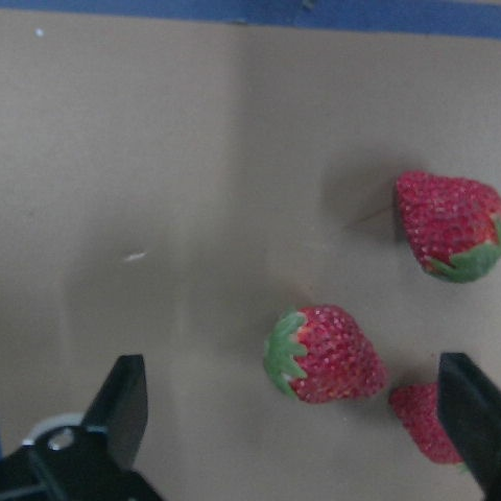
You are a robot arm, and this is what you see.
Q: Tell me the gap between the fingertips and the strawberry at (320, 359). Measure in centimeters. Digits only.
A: 1.6
